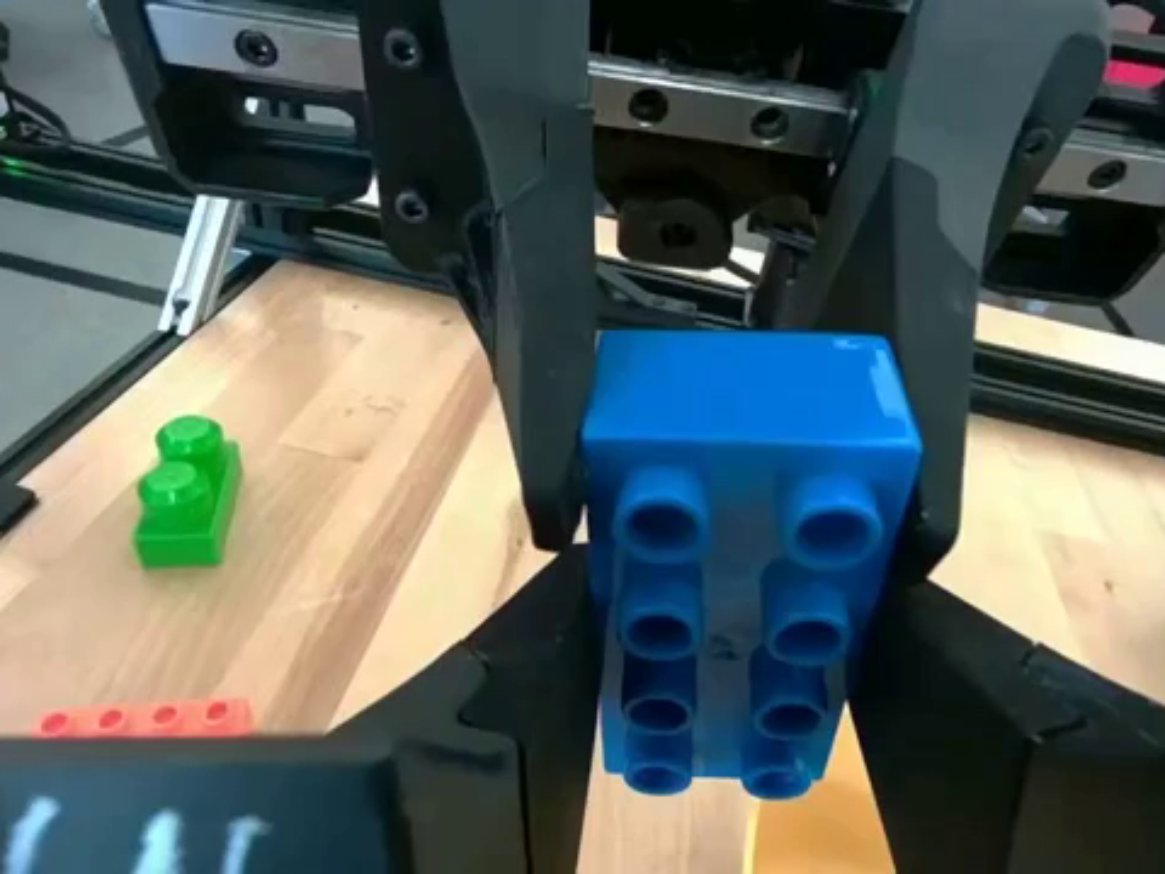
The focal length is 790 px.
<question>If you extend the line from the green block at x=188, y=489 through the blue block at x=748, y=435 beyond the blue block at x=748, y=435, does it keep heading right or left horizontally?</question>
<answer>right</answer>
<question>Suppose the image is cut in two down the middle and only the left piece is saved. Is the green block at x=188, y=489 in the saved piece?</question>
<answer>yes</answer>
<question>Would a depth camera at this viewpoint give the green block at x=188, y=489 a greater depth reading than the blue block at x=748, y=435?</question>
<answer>yes</answer>
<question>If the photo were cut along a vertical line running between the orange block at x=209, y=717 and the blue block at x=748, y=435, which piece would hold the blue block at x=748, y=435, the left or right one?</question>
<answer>right</answer>
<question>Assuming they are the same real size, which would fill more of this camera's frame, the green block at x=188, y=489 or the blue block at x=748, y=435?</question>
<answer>the blue block</answer>
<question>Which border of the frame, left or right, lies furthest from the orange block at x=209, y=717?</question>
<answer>right</answer>
